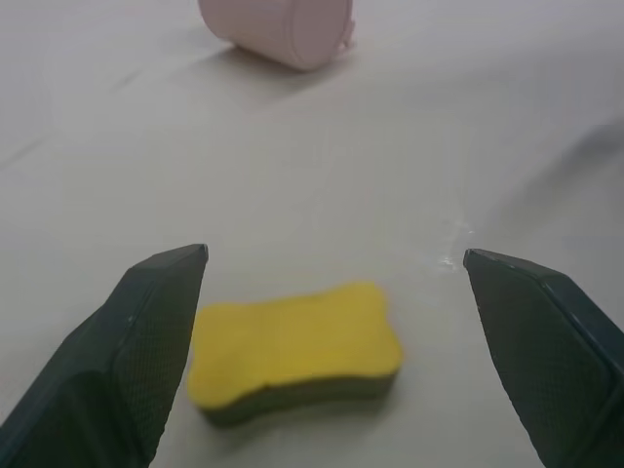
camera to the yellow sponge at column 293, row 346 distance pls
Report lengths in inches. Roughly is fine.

about 5 inches

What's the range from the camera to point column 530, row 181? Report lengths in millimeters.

about 197 millimeters

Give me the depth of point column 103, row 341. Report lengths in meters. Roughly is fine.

about 0.06 meters

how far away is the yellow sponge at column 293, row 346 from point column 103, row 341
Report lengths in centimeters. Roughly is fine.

about 7 centimeters

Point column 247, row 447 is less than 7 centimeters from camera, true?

no

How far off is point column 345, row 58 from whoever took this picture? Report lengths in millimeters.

about 297 millimeters

